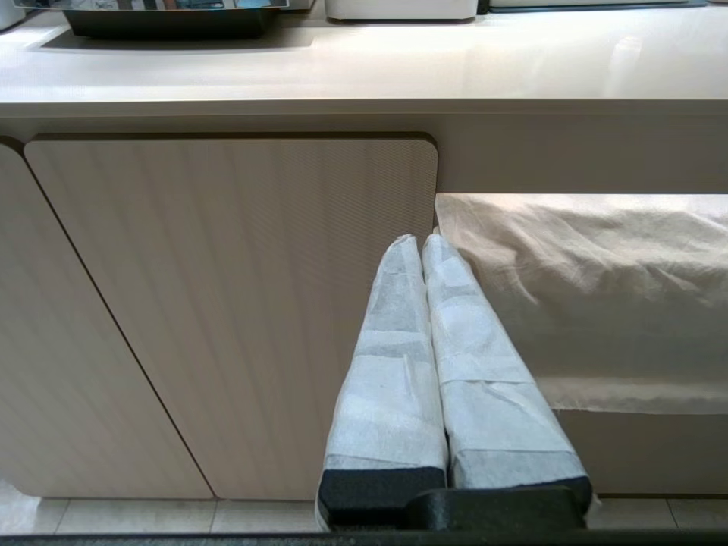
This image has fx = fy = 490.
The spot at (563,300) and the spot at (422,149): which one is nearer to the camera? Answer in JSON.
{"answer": "spot at (422,149)"}

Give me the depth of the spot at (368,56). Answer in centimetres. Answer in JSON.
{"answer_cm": 53}

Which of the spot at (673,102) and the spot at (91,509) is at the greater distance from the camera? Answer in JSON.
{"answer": "spot at (91,509)"}

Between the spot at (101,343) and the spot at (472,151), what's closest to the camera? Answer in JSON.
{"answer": "spot at (472,151)"}

